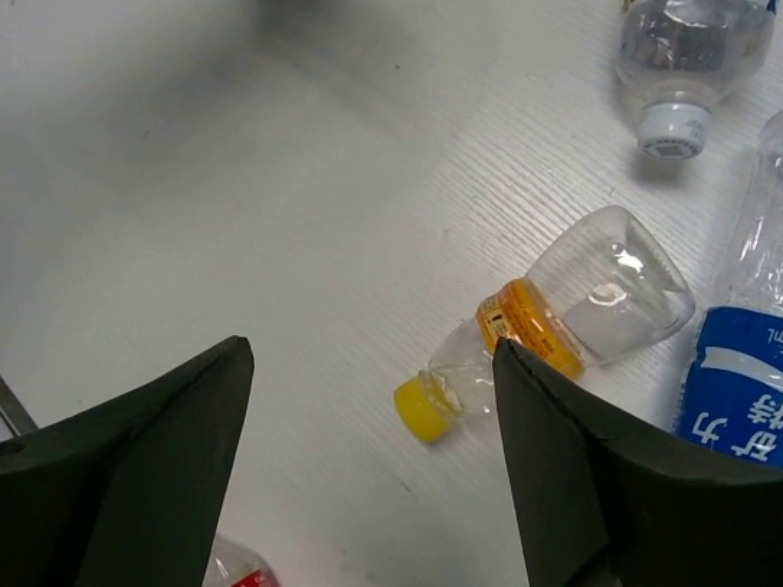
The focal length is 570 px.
Prompt: Determine the axial distance between the fingertips and the white-capped bottle at (767, 397). Give it in millimeters.
Response: approximately 23 mm

Prompt: Estimate the left/right move needed to align the gripper with the white-capped bottle at (767, 397). Give it in millimeters.
Response: 150 mm right

